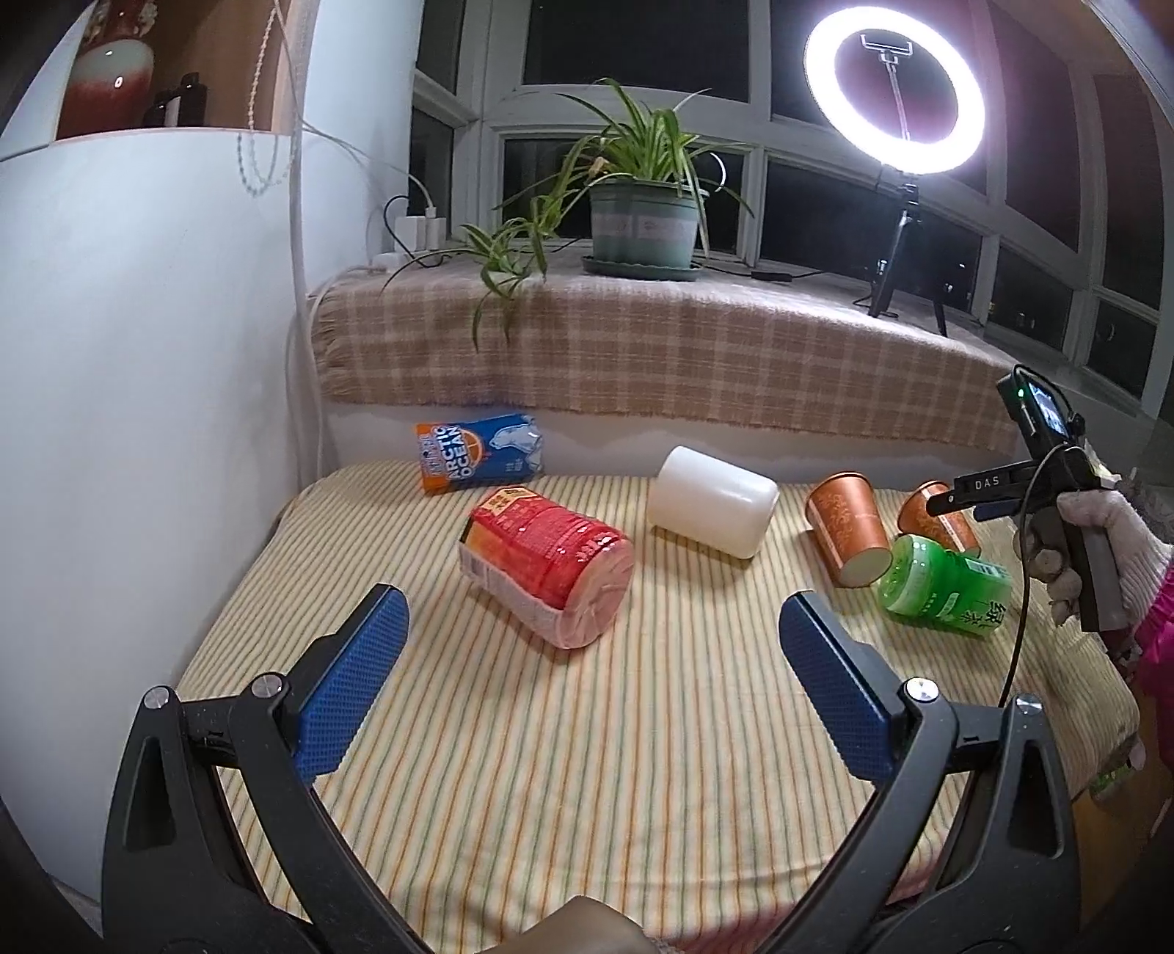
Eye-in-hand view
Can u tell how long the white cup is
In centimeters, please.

About 9.7 cm

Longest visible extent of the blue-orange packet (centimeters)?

About 11.7 cm

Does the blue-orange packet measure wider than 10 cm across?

No

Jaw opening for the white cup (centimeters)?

About 6.7 cm

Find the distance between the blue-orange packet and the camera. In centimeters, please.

About 42.3 cm

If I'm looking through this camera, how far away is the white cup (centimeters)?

About 34.8 cm

